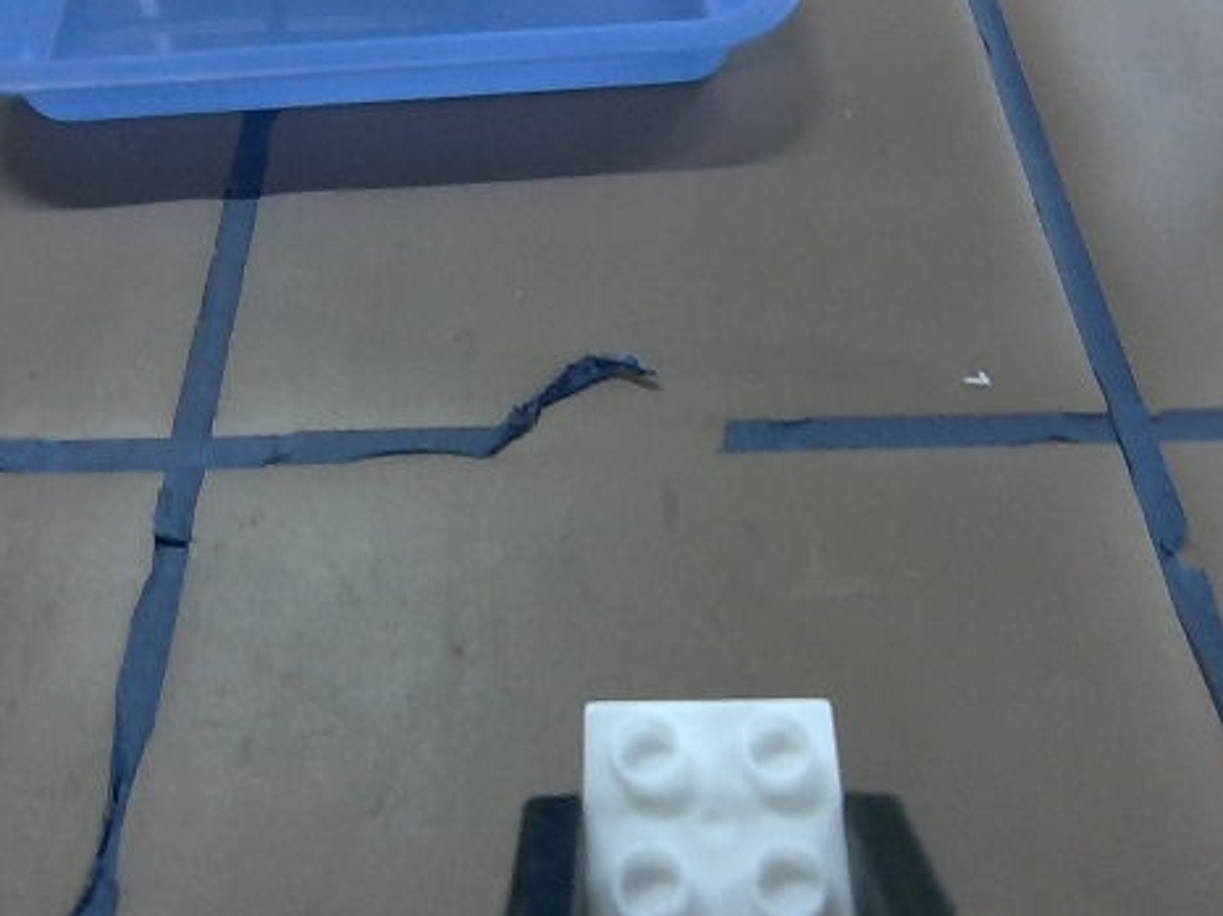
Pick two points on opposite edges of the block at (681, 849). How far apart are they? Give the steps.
Actual size ≈ 3.1 cm
Opposite edges: (586, 849), (843, 849)
Apparent size = 843 − 586 = 257 px
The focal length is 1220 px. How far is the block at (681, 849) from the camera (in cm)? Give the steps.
Distance = focal length × actual size / apparent size = 1220 × 3.1 / 257 = 14.7 cm
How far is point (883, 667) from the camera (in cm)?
27.0
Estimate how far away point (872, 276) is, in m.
0.34
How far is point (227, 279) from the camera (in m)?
0.34
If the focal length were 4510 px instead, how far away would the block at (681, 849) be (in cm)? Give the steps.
Distance = focal length × actual size / apparent size = 4510 × 3.1 / 257 = 54.4 cm
